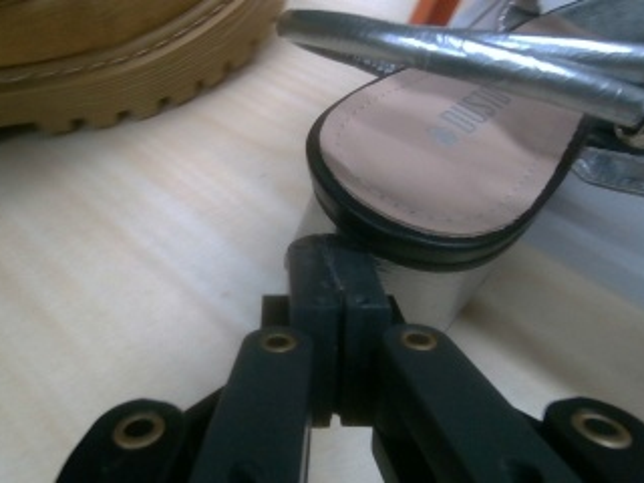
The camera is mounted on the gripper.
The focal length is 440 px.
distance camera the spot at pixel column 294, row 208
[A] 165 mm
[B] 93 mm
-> [A] 165 mm
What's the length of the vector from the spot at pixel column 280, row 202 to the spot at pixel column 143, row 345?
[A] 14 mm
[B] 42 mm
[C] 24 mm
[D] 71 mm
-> [D] 71 mm
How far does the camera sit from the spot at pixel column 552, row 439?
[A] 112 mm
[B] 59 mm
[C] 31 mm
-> [B] 59 mm
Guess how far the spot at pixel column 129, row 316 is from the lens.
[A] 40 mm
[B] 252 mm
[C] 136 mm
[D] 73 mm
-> [C] 136 mm
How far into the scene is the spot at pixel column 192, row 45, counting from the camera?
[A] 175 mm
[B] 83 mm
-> [A] 175 mm
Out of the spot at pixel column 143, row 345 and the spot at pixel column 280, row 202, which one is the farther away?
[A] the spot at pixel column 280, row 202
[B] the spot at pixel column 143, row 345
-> [A] the spot at pixel column 280, row 202
